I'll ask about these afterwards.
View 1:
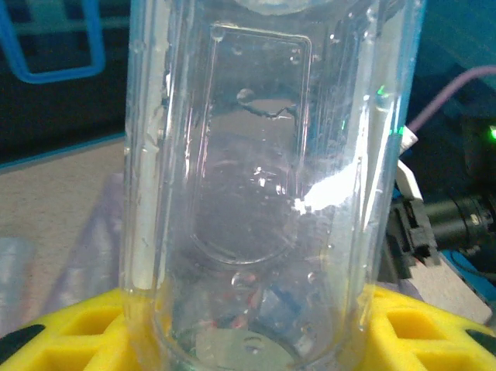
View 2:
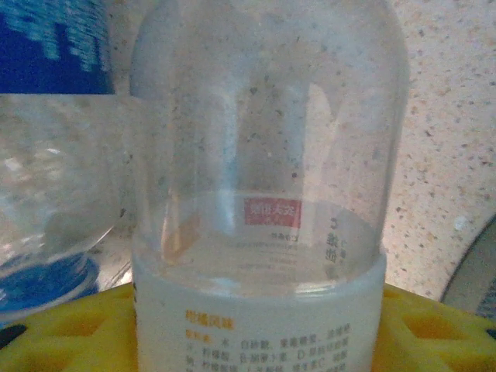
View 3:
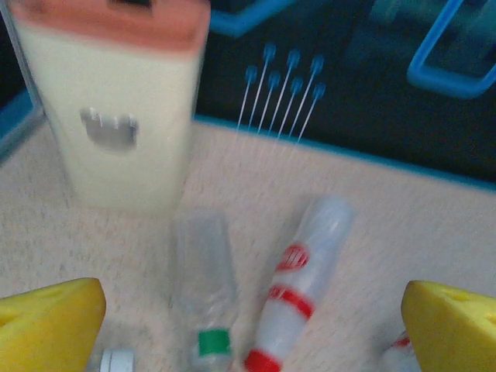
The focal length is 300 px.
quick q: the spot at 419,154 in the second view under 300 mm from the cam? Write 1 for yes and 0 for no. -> 1
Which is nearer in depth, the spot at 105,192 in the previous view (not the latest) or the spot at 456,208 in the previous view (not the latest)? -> the spot at 105,192 in the previous view (not the latest)
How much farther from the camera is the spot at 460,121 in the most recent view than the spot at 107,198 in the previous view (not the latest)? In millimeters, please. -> 383 mm
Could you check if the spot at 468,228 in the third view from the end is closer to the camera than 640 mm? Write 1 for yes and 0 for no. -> 1
